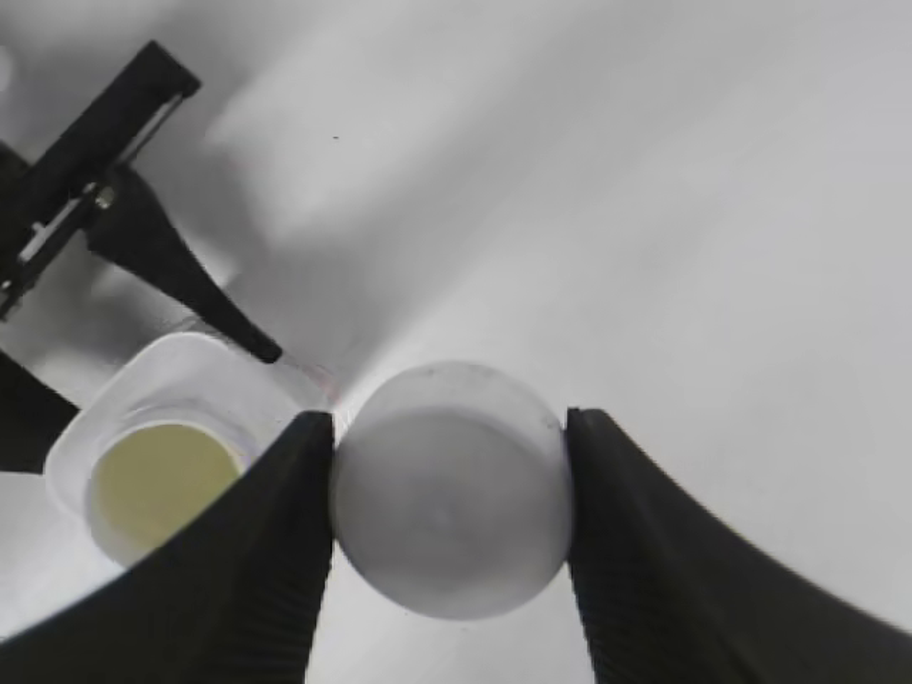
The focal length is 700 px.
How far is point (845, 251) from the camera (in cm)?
28.2
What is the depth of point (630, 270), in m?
0.277
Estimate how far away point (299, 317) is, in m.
0.271
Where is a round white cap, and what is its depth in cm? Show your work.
Location: (452, 489)
Endpoints: (451, 362), (451, 619)
Apparent size = 619 − 362 = 257 px
Real size ≈ 4.1 cm
Depth = focal length × real size / apparent size = 700 × 4.1 / 257 = 11.2 cm
